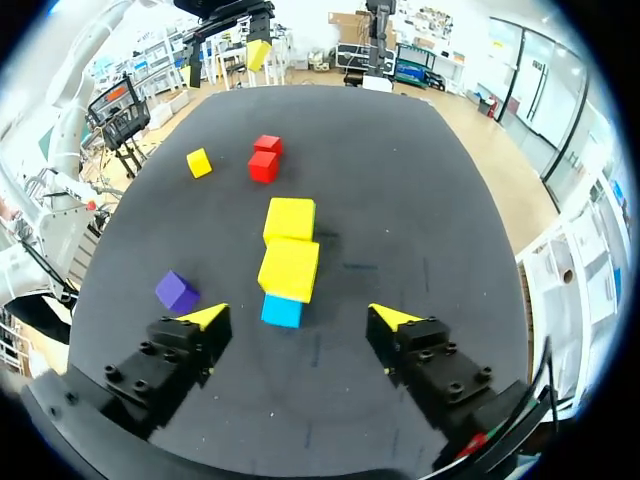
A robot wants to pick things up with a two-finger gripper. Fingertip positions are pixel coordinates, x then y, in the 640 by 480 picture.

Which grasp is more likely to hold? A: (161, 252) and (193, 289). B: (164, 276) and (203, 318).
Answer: B

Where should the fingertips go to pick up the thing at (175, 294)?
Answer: [[157, 307], [210, 292]]

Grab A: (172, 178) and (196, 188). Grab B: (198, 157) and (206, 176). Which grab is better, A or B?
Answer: B

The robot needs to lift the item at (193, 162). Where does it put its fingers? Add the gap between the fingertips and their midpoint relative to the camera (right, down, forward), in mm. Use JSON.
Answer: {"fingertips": [[186, 173], [215, 160]], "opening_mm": 52, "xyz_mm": [-167, -105, 295]}

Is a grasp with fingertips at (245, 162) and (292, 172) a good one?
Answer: Yes

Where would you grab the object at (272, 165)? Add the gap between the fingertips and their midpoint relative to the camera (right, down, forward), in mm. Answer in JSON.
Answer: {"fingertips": [[244, 169], [287, 172]], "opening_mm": 65, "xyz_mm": [-57, -86, 280]}

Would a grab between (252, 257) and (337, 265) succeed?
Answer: Yes

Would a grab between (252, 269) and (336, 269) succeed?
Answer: Yes

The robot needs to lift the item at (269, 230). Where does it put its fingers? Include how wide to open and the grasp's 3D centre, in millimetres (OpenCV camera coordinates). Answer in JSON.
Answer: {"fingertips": [[256, 261], [332, 259]], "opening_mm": 56, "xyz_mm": [-9, 20, 151]}

